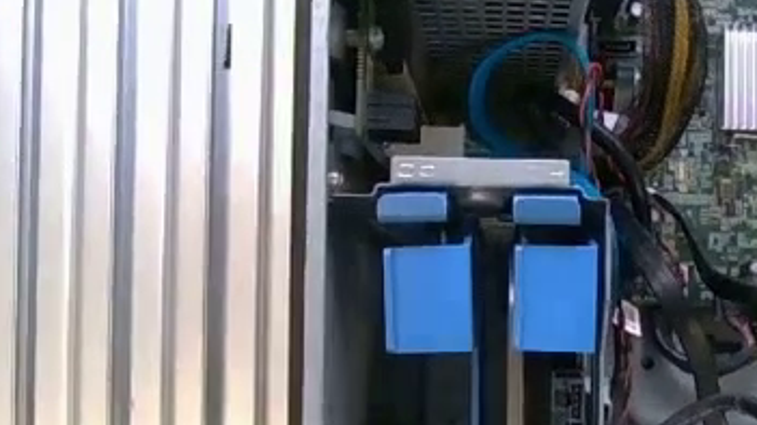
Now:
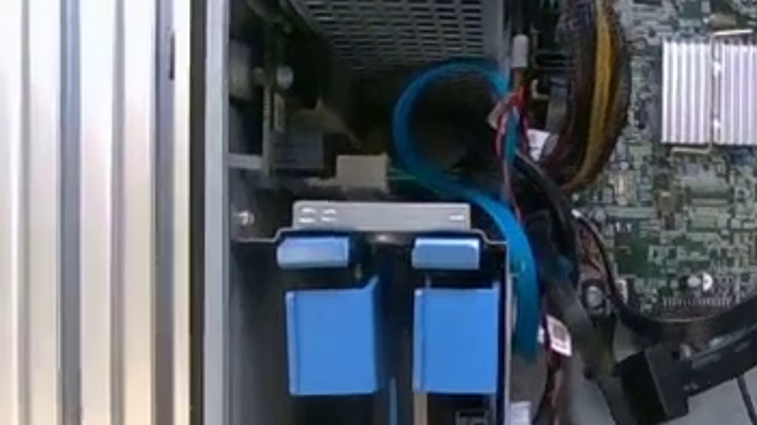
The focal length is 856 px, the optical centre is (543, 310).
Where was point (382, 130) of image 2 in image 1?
[453, 110]
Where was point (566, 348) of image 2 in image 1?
[636, 329]
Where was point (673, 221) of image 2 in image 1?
[734, 208]
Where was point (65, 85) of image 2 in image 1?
[122, 72]
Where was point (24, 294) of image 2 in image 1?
[76, 282]
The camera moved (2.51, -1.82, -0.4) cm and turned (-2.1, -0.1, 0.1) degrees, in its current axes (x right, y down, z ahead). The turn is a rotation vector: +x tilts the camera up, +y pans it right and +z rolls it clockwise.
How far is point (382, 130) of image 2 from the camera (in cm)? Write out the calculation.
Same point in image 1: (453, 110)
Lens distortion: small
With the camera's turn undone = (453, 110) rotated by (2.1, 0.1, -0.1) degrees = (453, 77)
Parallax in x = 453 - 382 = 71 px
Pixels from centre = 453 - 543 = -90 px
Depth = (focal length * move right - pixels from centre * move ahead) / parallax = (856 * 2.51 - (-90) * (-0.4)) / 71 = (2148.56 - 36) / 71 = 2112.56 / 71 = 29.8 cm
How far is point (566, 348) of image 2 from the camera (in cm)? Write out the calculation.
Same point in image 1: (636, 329)
Lens distortion: small
With the camera's turn undone = (636, 329) rotated by (2.1, 0.1, -0.1) degrees = (638, 297)
Parallax in x = 638 - 566 = 72 px
Pixels from centre = 638 - 543 = 95 px
Depth = (focal length * move right - pixels from centre * move ahead) / parallax = (856 * 2.51 - 95 * (-0.4)) / 72 = (2148.56 - (-38)) / 72 = 2186.56 / 72 = 30.4 cm
